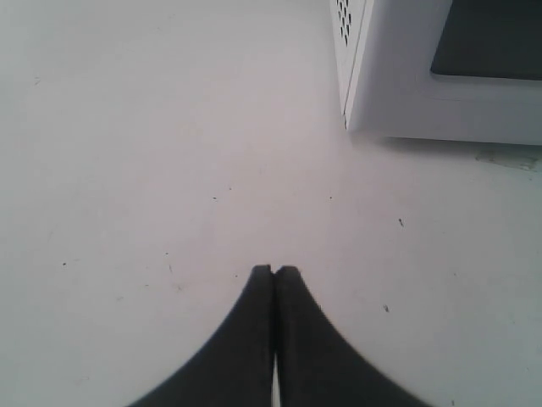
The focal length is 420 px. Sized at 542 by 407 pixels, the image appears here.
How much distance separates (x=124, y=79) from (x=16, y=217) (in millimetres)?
197

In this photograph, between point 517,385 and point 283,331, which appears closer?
point 283,331

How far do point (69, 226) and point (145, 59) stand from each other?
9.73 inches

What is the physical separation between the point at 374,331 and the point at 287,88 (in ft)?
0.875

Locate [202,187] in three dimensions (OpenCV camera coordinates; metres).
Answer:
(-0.051, 0.002, 0.318)

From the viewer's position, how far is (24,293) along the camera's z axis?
0.802 ft

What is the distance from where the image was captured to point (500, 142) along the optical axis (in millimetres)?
340

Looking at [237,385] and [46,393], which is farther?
[46,393]

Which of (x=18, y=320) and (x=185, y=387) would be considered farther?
(x=18, y=320)

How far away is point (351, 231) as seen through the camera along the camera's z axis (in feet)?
0.957

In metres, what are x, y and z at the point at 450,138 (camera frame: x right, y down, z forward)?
(0.146, -0.037, 0.340)

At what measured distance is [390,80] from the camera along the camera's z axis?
30.0cm

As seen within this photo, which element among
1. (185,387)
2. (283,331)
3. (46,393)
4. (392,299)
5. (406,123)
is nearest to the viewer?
(185,387)

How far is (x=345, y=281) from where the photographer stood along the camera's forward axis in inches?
10.28

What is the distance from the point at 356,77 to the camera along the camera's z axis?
31.0cm

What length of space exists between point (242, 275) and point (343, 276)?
6.4cm

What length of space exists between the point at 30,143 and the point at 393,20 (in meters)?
0.297

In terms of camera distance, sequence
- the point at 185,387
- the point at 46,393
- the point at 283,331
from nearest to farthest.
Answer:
the point at 185,387, the point at 283,331, the point at 46,393

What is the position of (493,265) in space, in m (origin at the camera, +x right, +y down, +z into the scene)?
(0.147, 0.053, 0.276)

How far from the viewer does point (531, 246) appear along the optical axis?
290mm

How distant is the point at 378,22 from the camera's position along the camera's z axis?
26.9 centimetres

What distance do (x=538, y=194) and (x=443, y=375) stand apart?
186 mm

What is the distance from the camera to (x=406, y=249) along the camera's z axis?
28.2 centimetres
